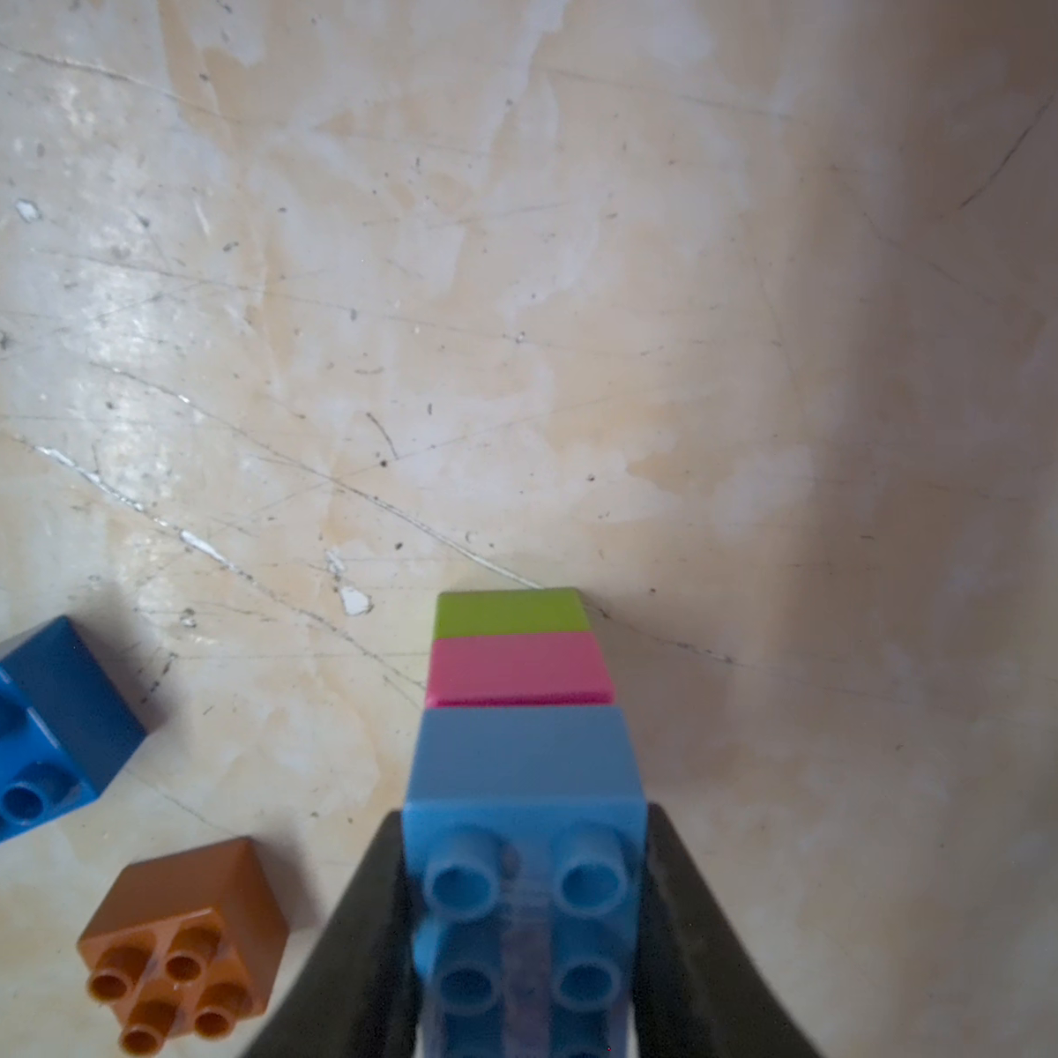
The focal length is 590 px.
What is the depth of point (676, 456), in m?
0.13
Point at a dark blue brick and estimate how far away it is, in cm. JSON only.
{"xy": [5, 733], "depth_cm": 11.0}
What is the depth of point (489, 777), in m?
0.08
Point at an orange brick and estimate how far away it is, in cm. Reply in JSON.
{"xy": [188, 926], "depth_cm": 13.1}
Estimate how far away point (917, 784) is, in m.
0.16
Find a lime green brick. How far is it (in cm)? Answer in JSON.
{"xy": [510, 613], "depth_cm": 12.3}
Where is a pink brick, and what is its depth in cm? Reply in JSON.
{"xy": [517, 668], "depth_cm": 10.3}
